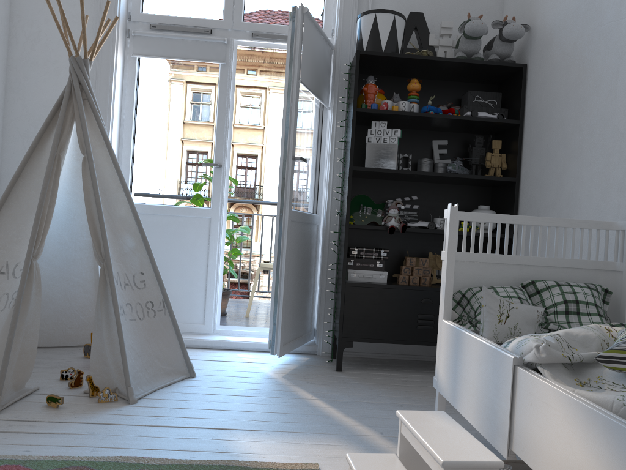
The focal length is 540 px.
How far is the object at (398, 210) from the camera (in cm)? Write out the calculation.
Edge pixels: (382, 221), (418, 221)
Real size ≈ 20.9 cm
Size in the image = 418 − 382 = 36 px
Distance = focal length × real size ÷ size in the image = 540 × 20.9 ÷ 36 = 313.5 cm
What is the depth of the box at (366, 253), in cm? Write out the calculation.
Edge pixels: (348, 252), (387, 254)
Real size ≈ 21.7 cm
Size in the image = √((387 − 348)² + (254 − 252)²) = 39 px
Distance = focal length × real size ÷ size in the image = 540 × 21.7 ÷ 39 = 300.5 cm
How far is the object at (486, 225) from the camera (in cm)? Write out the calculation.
Edge pixels: (484, 205), (484, 233)
Real size ≈ 15.7 cm
Size in the image = 233 − 205 = 28 px
Distance = focal length × real size ÷ size in the image = 540 × 15.7 ÷ 28 = 302.8 cm
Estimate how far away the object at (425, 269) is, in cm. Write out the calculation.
Edge pixels: (393, 274), (441, 274)
Real size ≈ 27.4 cm
Size in the image = 441 − 393 = 48 px
Distance = focal length × real size ÷ size in the image = 540 × 27.4 ÷ 48 = 308.2 cm
